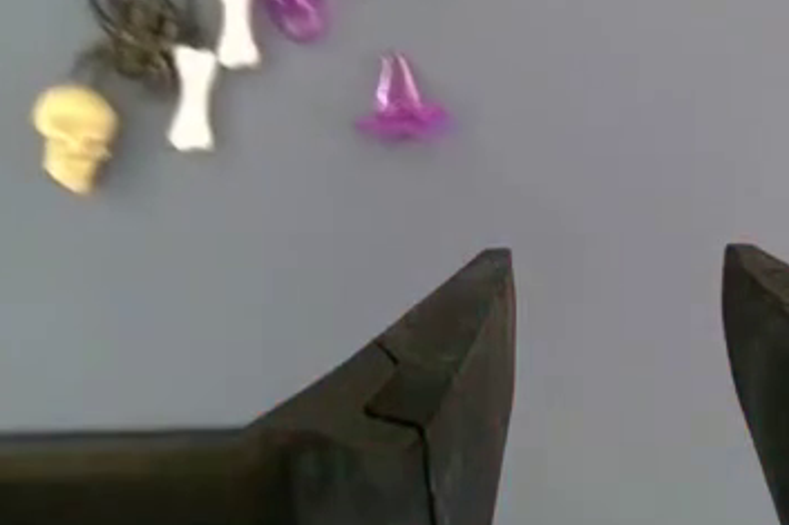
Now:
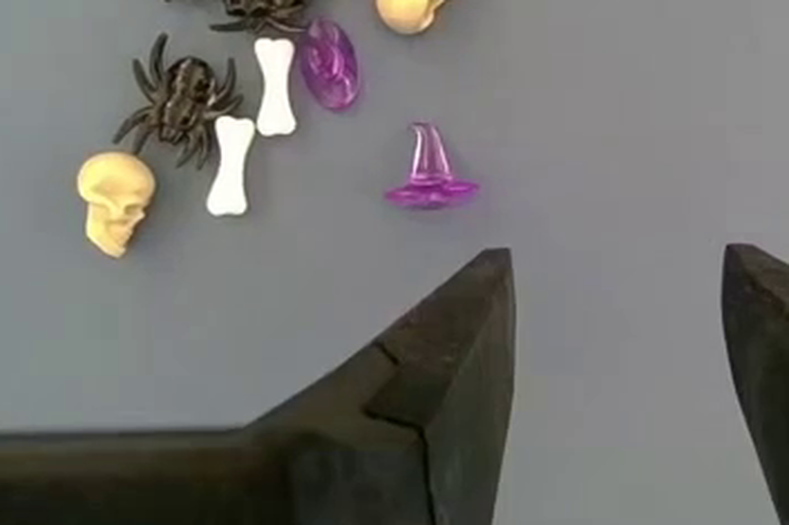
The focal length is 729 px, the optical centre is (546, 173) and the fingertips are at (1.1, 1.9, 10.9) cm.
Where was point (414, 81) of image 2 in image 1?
[382, 8]
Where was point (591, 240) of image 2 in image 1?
[568, 171]
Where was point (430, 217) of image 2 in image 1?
[402, 149]
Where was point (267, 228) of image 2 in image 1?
[234, 163]
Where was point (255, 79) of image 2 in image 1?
[215, 9]
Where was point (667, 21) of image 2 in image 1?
out of view
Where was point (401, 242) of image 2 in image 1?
[371, 177]
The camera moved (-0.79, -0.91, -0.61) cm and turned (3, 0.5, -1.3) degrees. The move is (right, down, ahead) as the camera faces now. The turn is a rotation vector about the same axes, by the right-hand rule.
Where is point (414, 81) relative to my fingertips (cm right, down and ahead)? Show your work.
In image 1: (382, 8)
Lens distortion: small
Corrected for the turn = (382, 8) rotated by (-3, -0.5, 1.3) degrees = (380, 44)
Disparity in y = 44 - 81 = -37 px
Pixels from centre = 44 - 173 = -129 px
Depth = (focal length * move down - pixels from centre * move ahead) / disparity = (729 * (-0.91) - (-129) * (-0.61)) / (-37) = (-663.39 - 78.69) / (-37) = -742.08 / (-37) = 20.1 cm
Right of the camera = (x - centre x) * depth / focal length = (414 - 546) * 20.1 / 729 = -3.6 cm
Down from the camera = (y - centre y) * depth / focal length = (81 - 173) * 20.1 / 729 = -2.5 cm
From the fingertips = (right, down, depth) - fingertips = (-3.6, -2.5, 20.1) - (1.1, 1.9, 10.9) = (-4.7, -4.4, 9.2) cm
Would the fingertips close on that exact spot? no
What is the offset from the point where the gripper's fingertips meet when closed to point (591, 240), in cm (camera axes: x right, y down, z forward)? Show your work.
In image 1: (568, 171)
Lens distortion: small
Corrected for the turn = (568, 171) rotated by (-3, -0.5, 1.3) degrees = (561, 210)
Disparity in x = 561 - 591 = -30 px
Pixels from centre = 561 - 546 = 15 px
Depth = (focal length * move right - pixels from centre * move ahead) / disparity = (729 * (-0.79) - 15 * (-0.61)) / (-30) = (-575.91 - (-9.15)) / (-30) = -566.76 / (-30) = 18.9 cm
Right of the camera = (x - centre x) * depth / focal length = (591 - 546) * 18.9 / 729 = 1.2 cm
Down from the camera = (y - centre y) * depth / focal length = (240 - 173) * 18.9 / 729 = 1.7 cm
From the fingertips = (right, down, depth) - fingertips = (1.2, 1.7, 18.9) - (1.1, 1.9, 10.9) = (0.1, -0.2, 8.0) cm
Would the fingertips close on that exact spot? no
